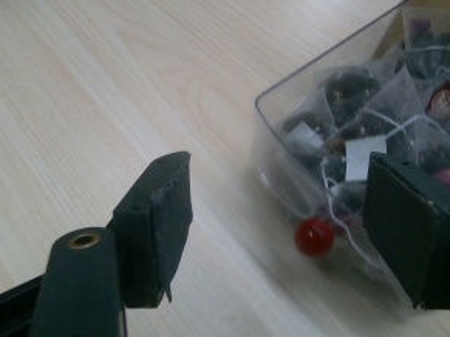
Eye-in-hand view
Tell me how far into the scene the small red knob sits, measured from the camera. Report lengths in centimeters. ~14 centimetres.
